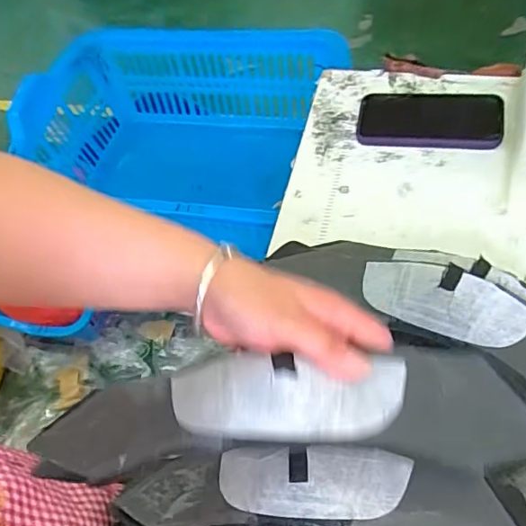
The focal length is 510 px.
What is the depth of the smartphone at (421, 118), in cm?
58.3
